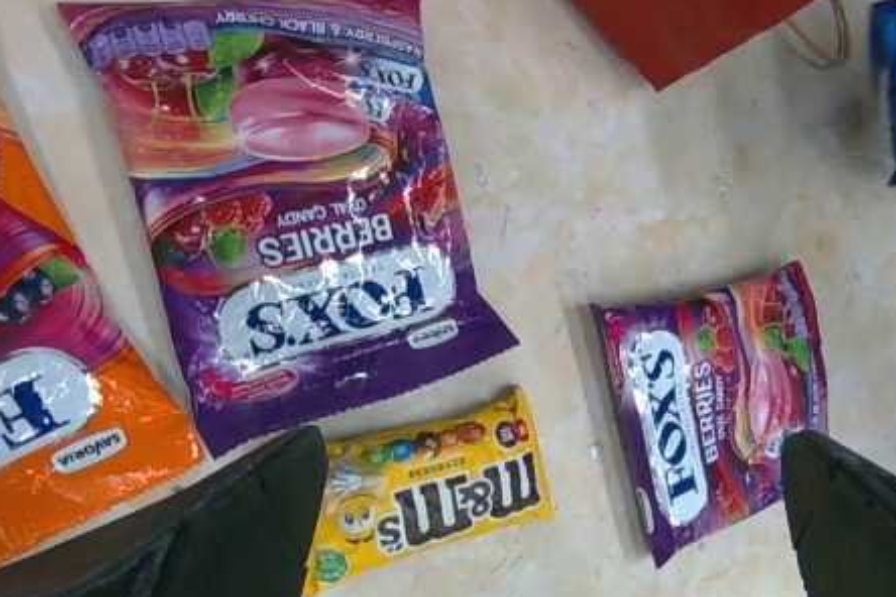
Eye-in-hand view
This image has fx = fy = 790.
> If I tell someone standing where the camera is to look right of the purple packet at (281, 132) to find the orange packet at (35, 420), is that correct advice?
No
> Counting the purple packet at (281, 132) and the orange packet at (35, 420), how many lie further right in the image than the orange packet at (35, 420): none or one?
One
